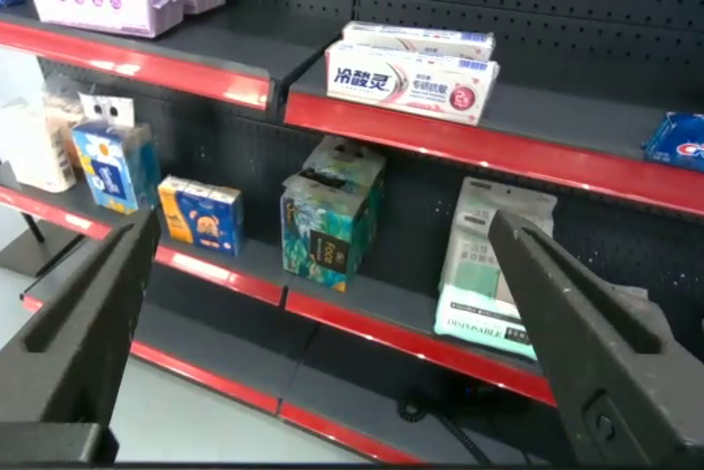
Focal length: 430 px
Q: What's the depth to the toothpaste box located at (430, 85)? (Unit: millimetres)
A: approximately 484 mm
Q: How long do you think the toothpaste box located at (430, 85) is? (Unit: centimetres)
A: approximately 18 cm
